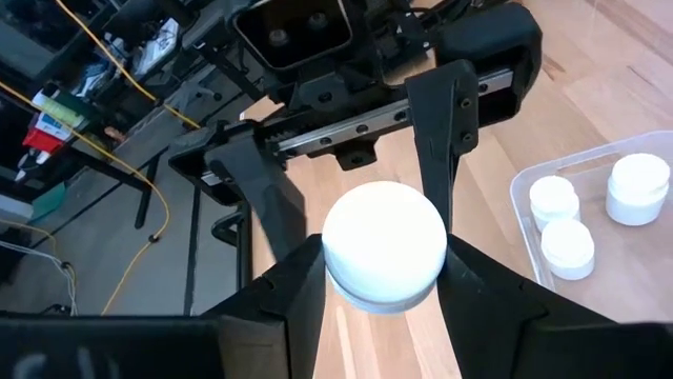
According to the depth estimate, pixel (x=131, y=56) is 201.5 centimetres from the camera.
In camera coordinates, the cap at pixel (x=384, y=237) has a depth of 8.4 centimetres.
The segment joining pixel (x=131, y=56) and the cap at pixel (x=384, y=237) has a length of 244.8 centimetres.
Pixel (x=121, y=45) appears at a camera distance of 205.2 centimetres.
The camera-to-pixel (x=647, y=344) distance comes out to 3.6 centimetres.
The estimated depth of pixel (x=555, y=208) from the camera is 30.3 centimetres.
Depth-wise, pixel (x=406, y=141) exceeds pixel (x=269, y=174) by 37.5 centimetres.
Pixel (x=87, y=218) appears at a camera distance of 358.5 centimetres.
